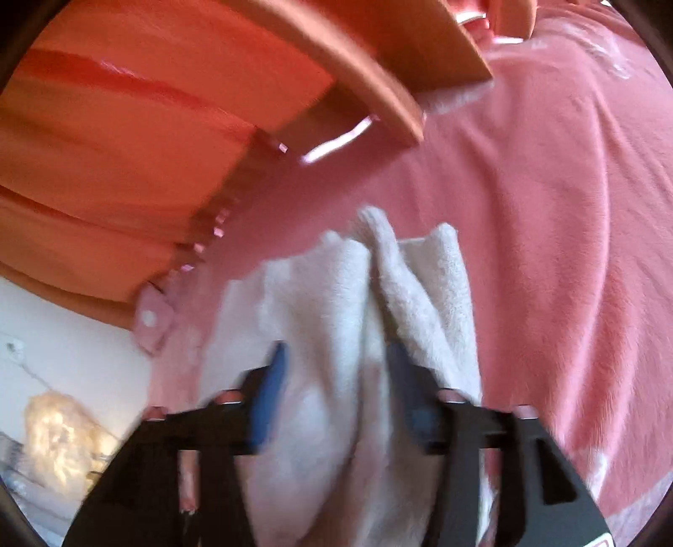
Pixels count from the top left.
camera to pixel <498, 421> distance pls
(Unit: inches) Approximately 2.5 in.
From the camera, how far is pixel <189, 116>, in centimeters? Close to 25.6 cm.
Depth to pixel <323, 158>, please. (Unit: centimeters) Its depth is about 33.1 cm.
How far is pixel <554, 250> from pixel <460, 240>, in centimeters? roughly 6.7 cm
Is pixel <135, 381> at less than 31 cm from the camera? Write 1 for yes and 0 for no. 0
